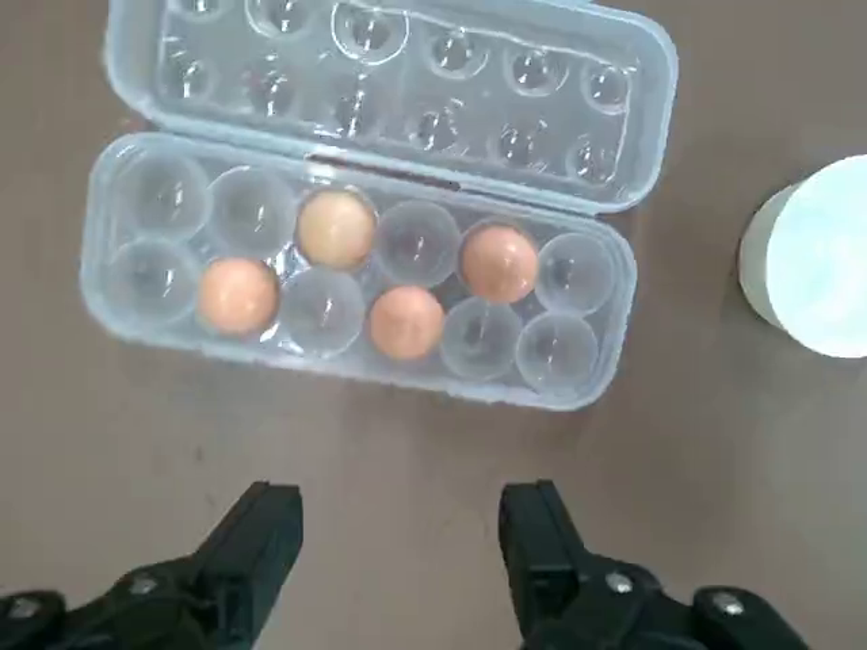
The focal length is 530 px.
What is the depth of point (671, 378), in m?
0.350
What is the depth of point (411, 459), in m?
0.347
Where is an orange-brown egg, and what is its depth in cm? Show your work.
Location: (239, 291)
Edge pixels: (199, 297), (278, 297)
Apparent size = 278 - 199 = 79 px
Actual size: about 4.0 cm
Depth = focal length * actual size / apparent size = 530 * 4.0 / 79 = 26.8 cm
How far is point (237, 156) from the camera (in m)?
0.282
